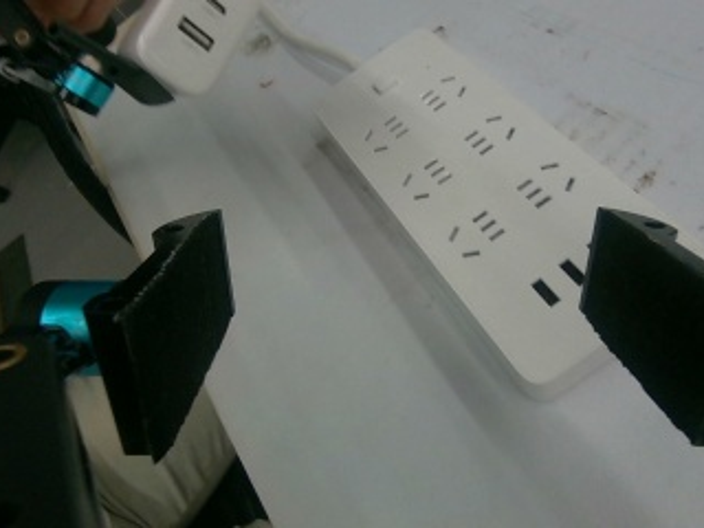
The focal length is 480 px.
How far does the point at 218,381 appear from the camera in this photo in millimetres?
264

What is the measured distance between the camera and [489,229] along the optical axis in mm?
212

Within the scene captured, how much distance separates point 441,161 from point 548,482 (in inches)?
5.97

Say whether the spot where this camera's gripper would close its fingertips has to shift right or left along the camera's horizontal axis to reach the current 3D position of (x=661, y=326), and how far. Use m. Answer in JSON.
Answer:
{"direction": "right", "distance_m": 0.043}

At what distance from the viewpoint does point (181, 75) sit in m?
0.168

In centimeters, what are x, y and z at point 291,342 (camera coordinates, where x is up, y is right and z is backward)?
(-4.2, -3.2, -25.9)

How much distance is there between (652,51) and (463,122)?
0.390 ft

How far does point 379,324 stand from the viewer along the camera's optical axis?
24.4 centimetres

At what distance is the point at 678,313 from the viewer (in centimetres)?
7.9

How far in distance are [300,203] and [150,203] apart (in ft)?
0.424

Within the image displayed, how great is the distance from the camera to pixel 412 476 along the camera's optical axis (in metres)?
0.205

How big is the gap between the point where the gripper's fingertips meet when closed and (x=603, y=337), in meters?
0.045

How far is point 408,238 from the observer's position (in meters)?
0.237

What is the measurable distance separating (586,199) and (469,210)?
1.96 inches

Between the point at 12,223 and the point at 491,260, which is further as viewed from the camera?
the point at 12,223

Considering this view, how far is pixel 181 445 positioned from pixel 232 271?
0.700 feet

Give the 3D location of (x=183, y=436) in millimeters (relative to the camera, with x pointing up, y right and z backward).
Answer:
(-152, -147, -425)

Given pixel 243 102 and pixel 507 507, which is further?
pixel 243 102

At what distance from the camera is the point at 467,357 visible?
0.220 metres

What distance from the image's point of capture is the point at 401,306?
0.801 ft

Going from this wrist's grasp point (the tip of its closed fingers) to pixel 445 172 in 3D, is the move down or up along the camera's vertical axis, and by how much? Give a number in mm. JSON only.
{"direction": "up", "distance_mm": 52}

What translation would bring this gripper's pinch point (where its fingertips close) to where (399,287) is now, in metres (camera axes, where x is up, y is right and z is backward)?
(-0.006, 0.012, -0.137)

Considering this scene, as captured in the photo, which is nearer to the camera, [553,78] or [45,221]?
[553,78]

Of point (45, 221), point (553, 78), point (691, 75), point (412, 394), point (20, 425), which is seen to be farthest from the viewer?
point (45, 221)

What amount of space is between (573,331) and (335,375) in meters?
0.115

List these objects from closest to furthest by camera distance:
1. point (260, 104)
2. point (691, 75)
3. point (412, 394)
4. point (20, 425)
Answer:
point (20, 425), point (412, 394), point (691, 75), point (260, 104)

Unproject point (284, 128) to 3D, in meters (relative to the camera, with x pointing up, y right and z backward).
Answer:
(0.096, -0.047, -0.342)
